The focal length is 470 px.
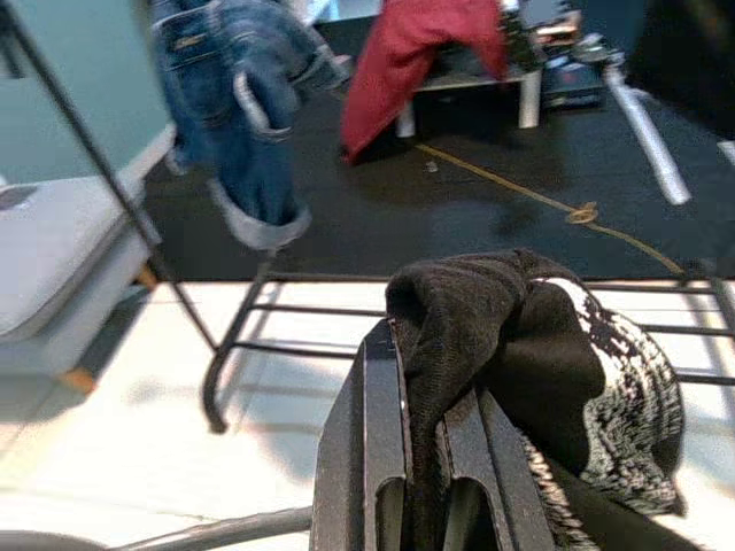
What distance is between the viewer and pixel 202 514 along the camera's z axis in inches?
34.67

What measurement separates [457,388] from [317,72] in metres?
0.484

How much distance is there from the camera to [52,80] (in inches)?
23.66

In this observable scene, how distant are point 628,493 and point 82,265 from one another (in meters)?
1.102

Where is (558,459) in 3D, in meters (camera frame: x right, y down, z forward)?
(0.044, 0.043, 0.106)

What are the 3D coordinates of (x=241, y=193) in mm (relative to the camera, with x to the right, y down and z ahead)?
(-140, -88, 510)

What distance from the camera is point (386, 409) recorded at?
0.072 metres

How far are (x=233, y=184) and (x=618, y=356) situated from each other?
479 mm

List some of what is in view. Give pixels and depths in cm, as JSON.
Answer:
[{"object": "cloth", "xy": [540, 369], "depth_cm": 10.1}]

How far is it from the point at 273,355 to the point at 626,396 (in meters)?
1.046

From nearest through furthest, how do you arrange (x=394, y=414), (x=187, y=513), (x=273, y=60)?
1. (x=394, y=414)
2. (x=273, y=60)
3. (x=187, y=513)

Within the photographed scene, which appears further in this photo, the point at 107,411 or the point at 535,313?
the point at 107,411

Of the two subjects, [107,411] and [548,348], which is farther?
[107,411]

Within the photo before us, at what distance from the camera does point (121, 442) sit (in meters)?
1.009

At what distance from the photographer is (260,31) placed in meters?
0.406

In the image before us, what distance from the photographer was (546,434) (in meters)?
0.106

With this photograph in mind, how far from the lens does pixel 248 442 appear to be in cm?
96.1

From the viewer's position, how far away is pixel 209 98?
45.3cm
